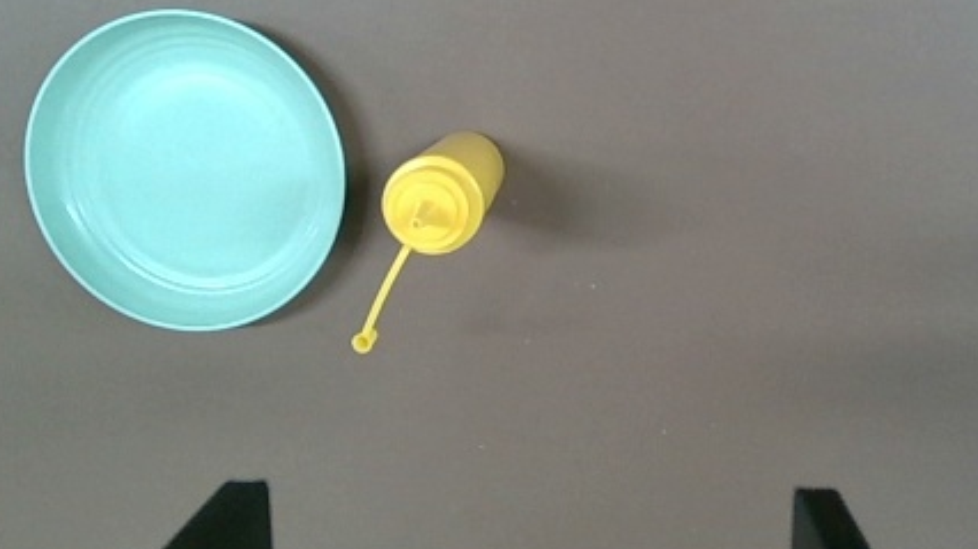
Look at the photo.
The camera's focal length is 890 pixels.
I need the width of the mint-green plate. 0.199 metres.
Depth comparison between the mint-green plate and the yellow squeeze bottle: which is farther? The mint-green plate.
